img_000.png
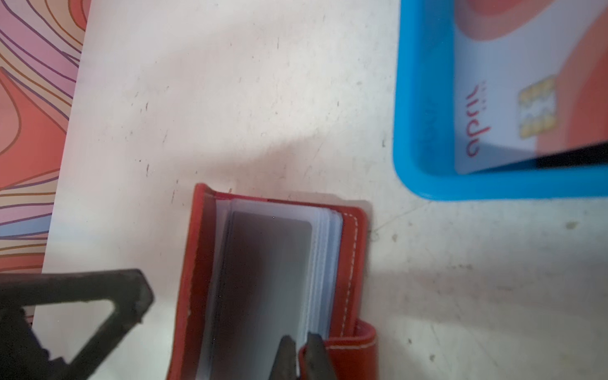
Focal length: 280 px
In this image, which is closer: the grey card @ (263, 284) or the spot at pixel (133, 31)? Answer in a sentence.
That would be the grey card @ (263, 284).
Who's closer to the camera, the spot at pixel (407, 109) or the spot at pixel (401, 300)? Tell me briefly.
Closer: the spot at pixel (407, 109)
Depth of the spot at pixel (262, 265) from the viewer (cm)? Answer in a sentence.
It's about 12.9cm away.
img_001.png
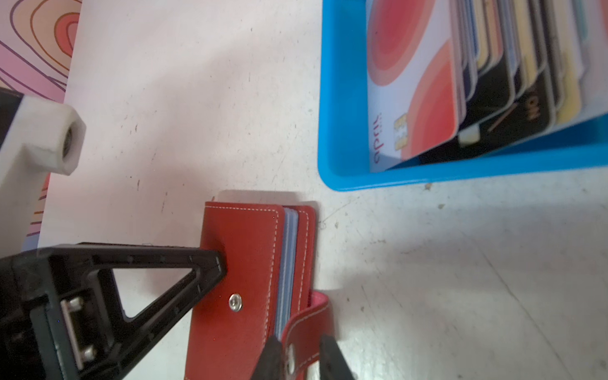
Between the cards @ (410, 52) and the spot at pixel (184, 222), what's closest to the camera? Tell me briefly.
Looks like the cards @ (410, 52).
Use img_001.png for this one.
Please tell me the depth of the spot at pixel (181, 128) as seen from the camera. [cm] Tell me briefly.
Looks like 24.3cm.
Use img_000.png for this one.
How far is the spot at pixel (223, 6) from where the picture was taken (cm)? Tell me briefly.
Somewhere near 20.6cm.
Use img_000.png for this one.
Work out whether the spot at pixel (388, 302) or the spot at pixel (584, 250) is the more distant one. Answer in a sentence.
The spot at pixel (388, 302) sits farther back.
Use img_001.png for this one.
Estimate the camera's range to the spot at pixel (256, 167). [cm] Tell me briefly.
18.3cm, roughly.
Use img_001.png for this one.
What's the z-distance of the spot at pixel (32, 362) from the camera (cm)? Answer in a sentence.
The camera is 11.2cm from the spot at pixel (32, 362).
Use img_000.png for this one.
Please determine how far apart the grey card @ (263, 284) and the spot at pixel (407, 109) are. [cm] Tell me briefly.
Roughly 9.3cm in a straight line.
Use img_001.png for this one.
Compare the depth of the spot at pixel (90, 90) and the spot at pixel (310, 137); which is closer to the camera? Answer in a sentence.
The spot at pixel (310, 137) is nearer.
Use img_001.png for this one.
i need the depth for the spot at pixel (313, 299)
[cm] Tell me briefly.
Roughly 14.0cm from the viewpoint.
